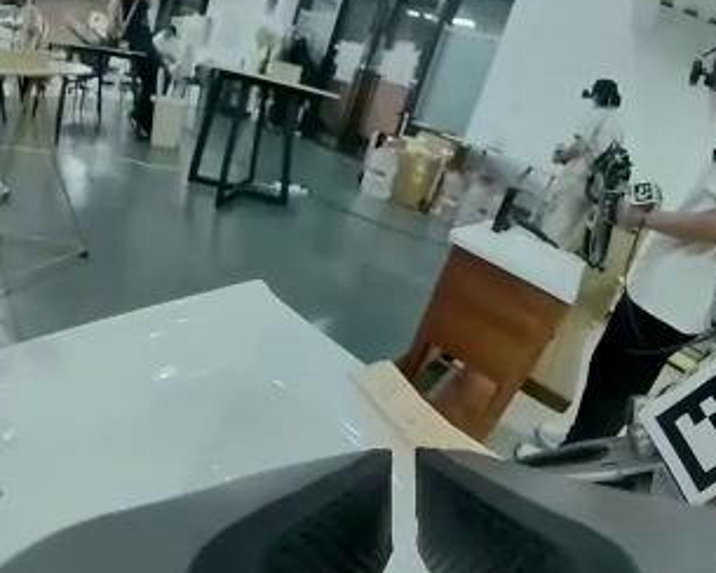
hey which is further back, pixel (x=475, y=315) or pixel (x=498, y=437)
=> Pixel (x=498, y=437) is deeper.
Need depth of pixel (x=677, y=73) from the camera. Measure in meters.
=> About 2.11 m.
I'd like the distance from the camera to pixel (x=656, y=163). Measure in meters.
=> Its depth is about 2.44 m.
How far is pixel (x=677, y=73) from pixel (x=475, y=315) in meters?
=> Best guess: 3.35 m.
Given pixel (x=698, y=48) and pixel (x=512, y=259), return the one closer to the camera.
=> Pixel (x=512, y=259) is closest.
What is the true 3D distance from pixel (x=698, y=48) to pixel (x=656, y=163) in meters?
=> Close to 1.20 m.
